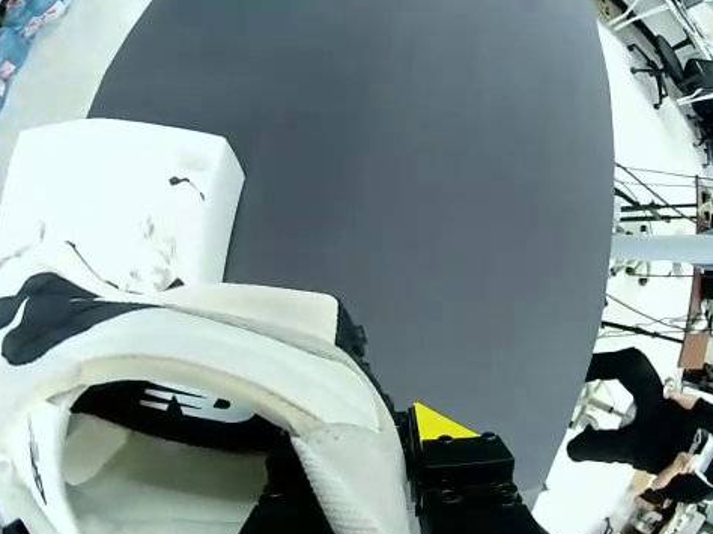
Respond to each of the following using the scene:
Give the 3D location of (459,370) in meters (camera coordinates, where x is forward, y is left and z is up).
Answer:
(0.442, -0.153, -0.156)

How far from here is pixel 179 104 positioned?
1.149 feet

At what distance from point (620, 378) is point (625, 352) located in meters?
0.125

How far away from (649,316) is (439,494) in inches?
103.89

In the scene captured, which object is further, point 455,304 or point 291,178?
point 455,304

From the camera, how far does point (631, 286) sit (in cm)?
153.1

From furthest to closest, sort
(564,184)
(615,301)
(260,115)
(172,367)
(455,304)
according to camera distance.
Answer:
1. (615,301)
2. (564,184)
3. (455,304)
4. (260,115)
5. (172,367)

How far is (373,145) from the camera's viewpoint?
406mm

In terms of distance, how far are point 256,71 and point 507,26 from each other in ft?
1.599

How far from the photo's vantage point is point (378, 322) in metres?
0.415

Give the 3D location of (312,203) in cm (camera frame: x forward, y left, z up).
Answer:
(39.3, 5.6, 7.9)

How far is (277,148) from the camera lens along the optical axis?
1.251 feet

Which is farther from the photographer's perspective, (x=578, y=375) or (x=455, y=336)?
(x=578, y=375)

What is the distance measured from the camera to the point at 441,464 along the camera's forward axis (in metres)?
0.070

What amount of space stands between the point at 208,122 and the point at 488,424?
0.632 metres

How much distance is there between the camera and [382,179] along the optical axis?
40.9 centimetres

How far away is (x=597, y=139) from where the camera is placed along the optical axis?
49.6 centimetres

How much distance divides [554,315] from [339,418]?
1.770 ft

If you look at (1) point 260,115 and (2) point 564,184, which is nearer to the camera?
(1) point 260,115

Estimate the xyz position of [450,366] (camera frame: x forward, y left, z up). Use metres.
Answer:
(0.439, -0.137, -0.147)

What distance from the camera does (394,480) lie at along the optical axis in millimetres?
67

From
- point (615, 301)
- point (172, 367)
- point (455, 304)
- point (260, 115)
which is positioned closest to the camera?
point (172, 367)

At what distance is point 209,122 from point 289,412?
412 millimetres
